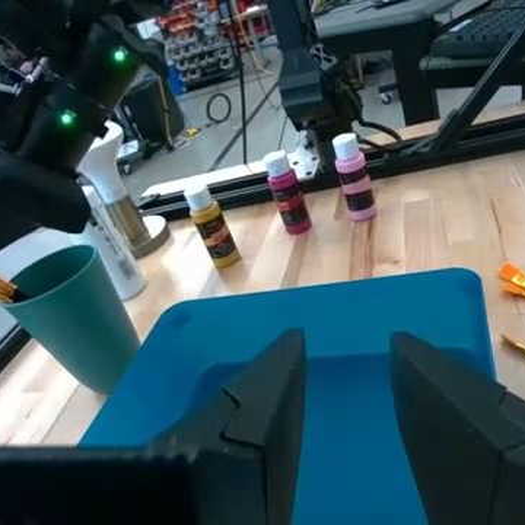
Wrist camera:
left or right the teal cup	Left.
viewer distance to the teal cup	38.5 cm.
